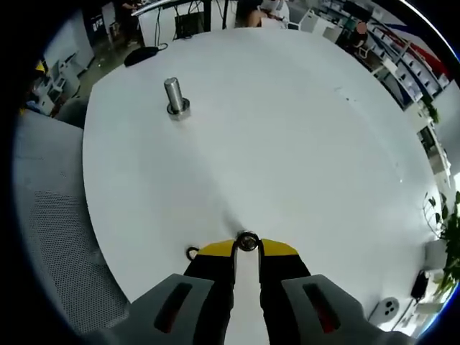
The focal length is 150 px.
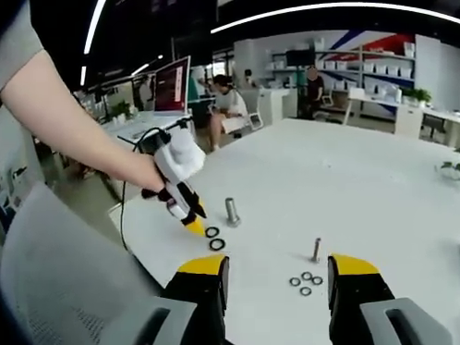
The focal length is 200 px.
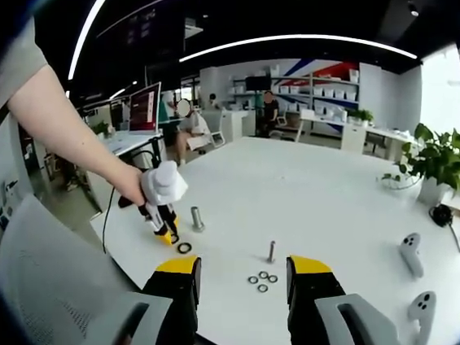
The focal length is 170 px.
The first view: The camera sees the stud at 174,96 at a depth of 6.5 inches.
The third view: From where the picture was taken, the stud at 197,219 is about 15.6 inches away.
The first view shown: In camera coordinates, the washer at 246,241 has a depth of 4.5 inches.
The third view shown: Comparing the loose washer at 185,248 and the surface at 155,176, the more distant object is the loose washer at 185,248.
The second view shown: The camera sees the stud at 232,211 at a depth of 16.1 inches.
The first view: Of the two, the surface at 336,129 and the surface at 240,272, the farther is the surface at 336,129.
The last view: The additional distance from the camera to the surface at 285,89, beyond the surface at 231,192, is 174.4 inches.
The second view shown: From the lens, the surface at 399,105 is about 74.4 inches away.
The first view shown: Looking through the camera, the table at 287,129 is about 8.6 inches away.
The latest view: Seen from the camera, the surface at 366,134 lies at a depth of 112.1 inches.
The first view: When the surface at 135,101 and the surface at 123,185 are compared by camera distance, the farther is the surface at 135,101.
